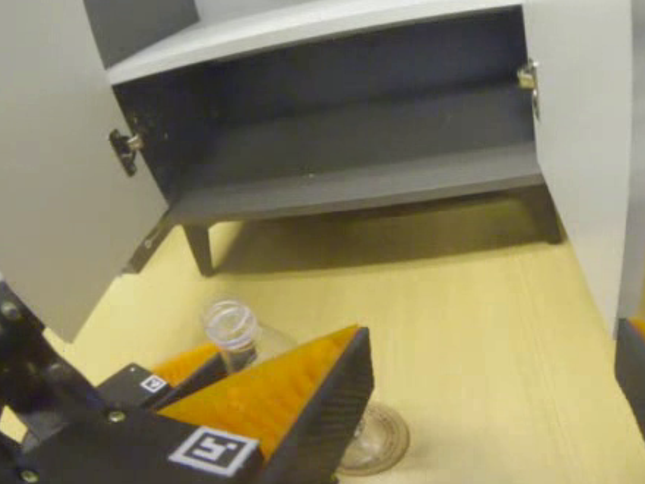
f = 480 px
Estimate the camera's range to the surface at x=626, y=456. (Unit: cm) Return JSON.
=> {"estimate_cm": 30.8}
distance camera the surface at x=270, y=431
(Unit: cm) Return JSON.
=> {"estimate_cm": 10.5}
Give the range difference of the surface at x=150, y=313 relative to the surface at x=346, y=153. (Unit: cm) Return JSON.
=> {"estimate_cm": 15.2}
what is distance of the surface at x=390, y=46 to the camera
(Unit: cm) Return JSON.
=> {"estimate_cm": 60.5}
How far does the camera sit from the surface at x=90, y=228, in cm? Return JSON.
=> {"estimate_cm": 47.3}
